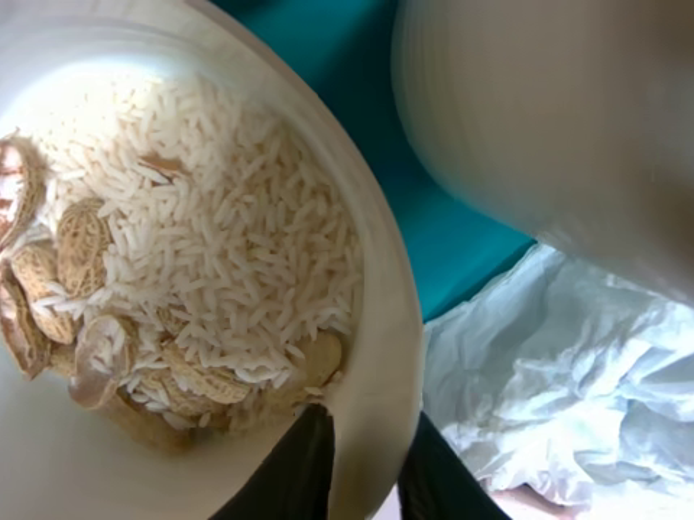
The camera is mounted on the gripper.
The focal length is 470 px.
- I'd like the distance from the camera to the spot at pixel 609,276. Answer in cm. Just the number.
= 8.9
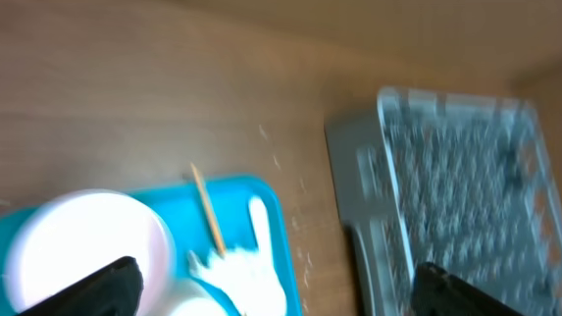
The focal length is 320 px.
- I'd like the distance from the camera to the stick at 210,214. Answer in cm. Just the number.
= 36.6
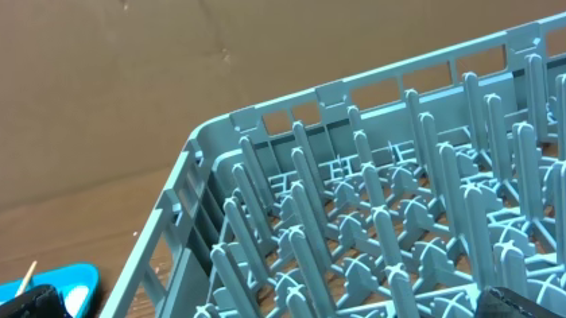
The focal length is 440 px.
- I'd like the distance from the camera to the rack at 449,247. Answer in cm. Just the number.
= 31.8
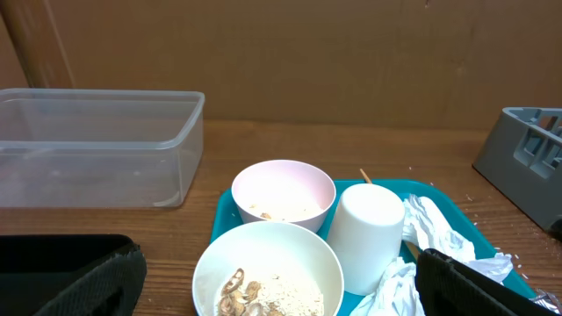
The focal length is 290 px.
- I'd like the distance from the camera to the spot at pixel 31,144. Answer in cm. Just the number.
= 30.0
